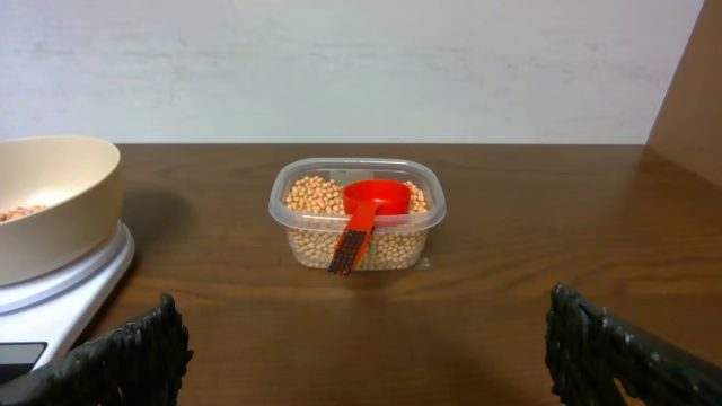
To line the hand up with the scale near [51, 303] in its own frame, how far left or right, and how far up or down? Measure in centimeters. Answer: left 23.4 cm / down 11.5 cm
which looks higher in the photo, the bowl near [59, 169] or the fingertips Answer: the bowl near [59, 169]
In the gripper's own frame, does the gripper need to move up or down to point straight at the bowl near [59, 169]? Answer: down
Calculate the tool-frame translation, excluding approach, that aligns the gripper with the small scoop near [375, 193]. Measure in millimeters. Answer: right 16 mm / down 73 mm
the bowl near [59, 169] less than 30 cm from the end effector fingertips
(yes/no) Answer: no
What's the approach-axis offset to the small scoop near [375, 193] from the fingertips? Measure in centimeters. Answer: 26.3 cm
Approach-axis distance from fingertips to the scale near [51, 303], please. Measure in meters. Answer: 0.145 m
